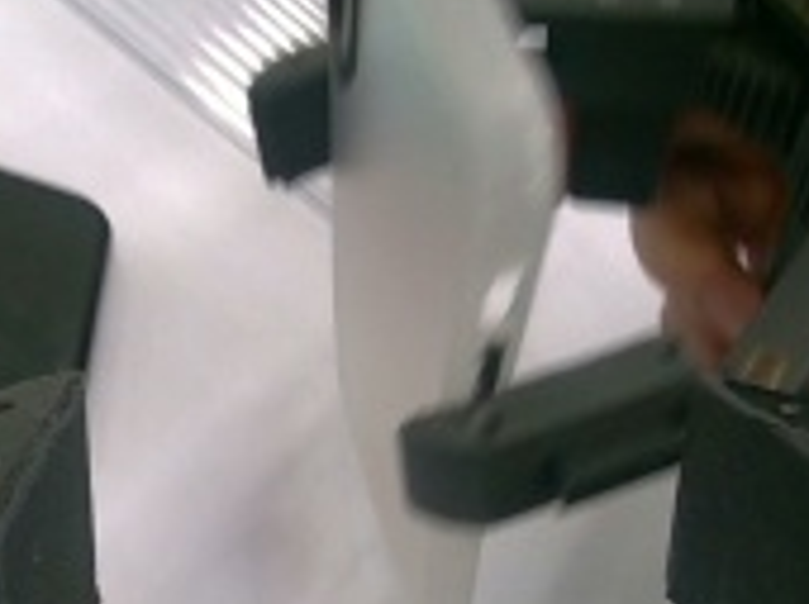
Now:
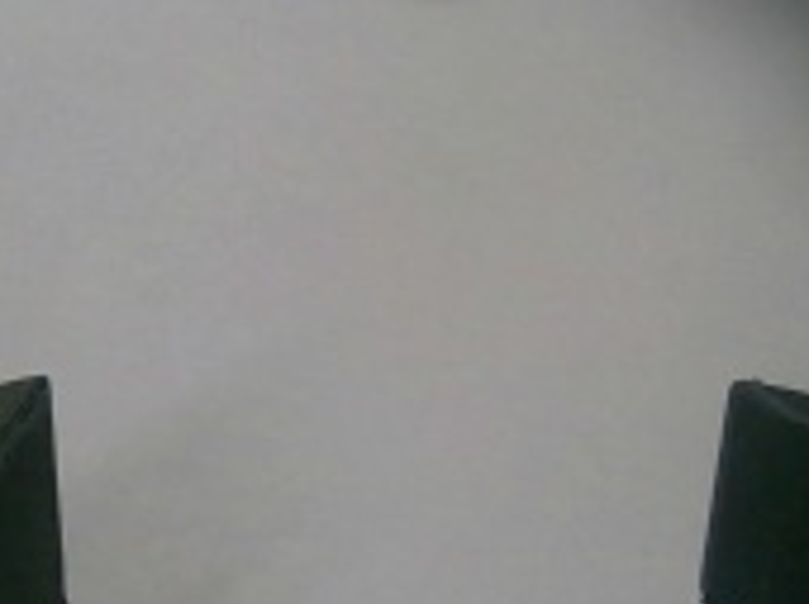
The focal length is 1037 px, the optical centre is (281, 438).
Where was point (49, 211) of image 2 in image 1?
out of view
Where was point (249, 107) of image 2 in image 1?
out of view
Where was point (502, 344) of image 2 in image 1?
out of view
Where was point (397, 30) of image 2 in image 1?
hidden
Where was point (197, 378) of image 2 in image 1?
out of view
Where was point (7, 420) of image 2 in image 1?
on the gripper
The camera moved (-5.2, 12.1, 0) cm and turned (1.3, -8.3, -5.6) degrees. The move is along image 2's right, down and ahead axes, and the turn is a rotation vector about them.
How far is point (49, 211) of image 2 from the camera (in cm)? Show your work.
In image 1: out of view, so can't triangulate
Depth ~ 18.9 cm
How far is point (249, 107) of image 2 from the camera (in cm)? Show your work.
In image 1: out of view, so can't triangulate
Depth ~ 22.0 cm
